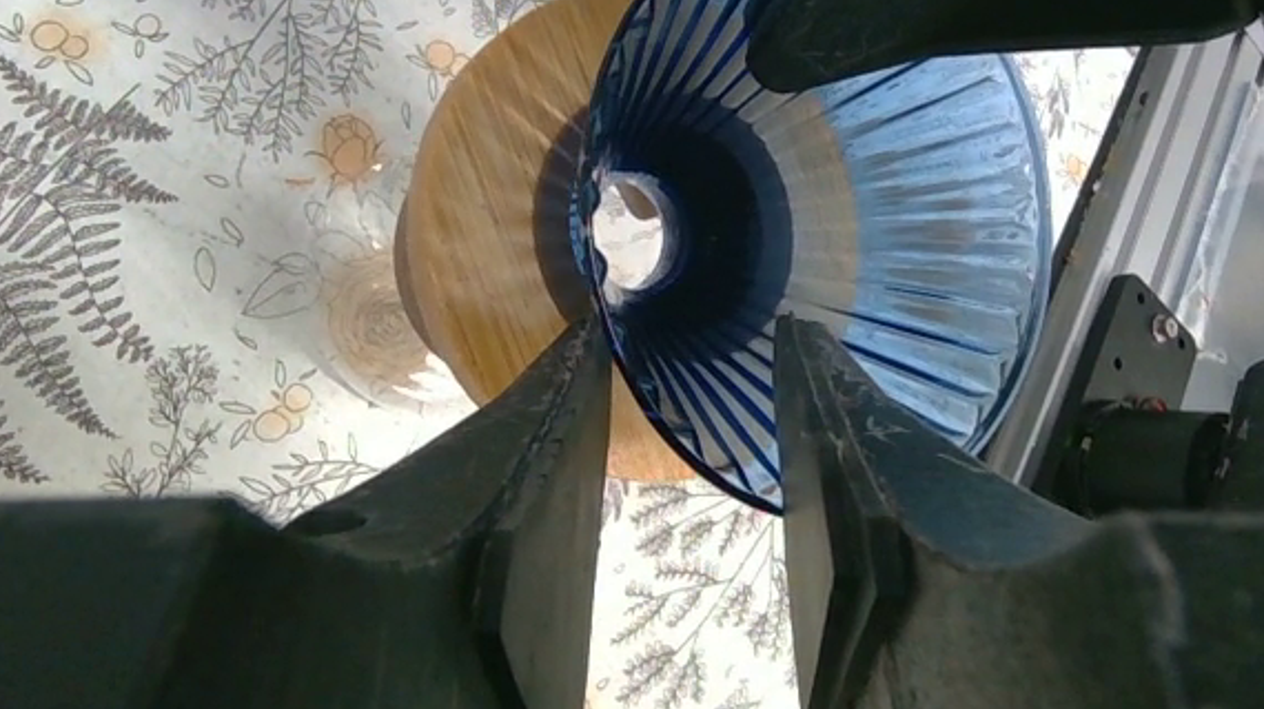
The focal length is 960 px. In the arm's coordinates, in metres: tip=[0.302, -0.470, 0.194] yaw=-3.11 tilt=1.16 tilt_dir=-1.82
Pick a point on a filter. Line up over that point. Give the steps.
Filter: at (848, 196)
Where the gripper would land: (402, 380)
Gap right in the picture ≈ 0.054 m
Gap up in the picture ≈ 0.036 m
Picture right, in the arm's axes = (cos(yaw), sin(yaw)) = (cos(-3.11), sin(-3.11)) = (-1.000, -0.032)
Picture up, in the arm's axes = (-sin(yaw), cos(yaw)) = (0.032, -1.000)
Move = gap right × picture right + gap up × picture up = 0.054 × (-1.000, -0.032) + 0.036 × (0.032, -1.000) = (-0.053, -0.038) m
Goal = tip + move = (0.302, -0.470) + (-0.053, -0.038) = (0.249, -0.508) m
Distance to move = √((-0.053)² + (-0.038)²) = 0.065 m
Already lined up (within 0.02 m)? 0.065 ≥ 0.02, so no
